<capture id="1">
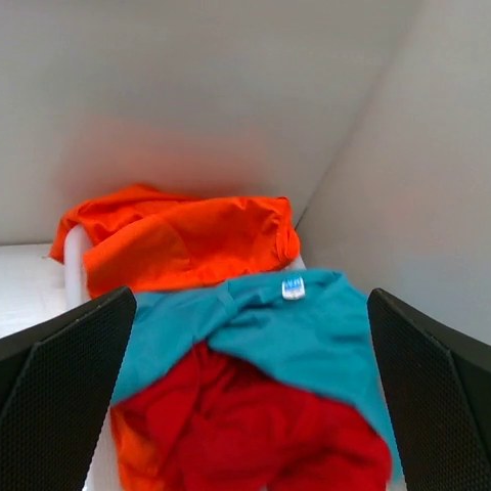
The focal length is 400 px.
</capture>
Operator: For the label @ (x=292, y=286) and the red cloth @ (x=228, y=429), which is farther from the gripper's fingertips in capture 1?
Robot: the label
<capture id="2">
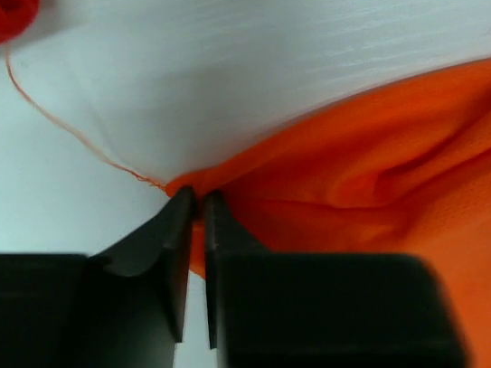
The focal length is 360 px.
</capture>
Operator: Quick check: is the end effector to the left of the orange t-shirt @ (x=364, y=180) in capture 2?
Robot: yep
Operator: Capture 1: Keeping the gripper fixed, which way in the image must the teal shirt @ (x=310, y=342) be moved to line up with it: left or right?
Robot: left
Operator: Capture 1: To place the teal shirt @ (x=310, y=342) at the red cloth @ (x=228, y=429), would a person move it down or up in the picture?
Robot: down
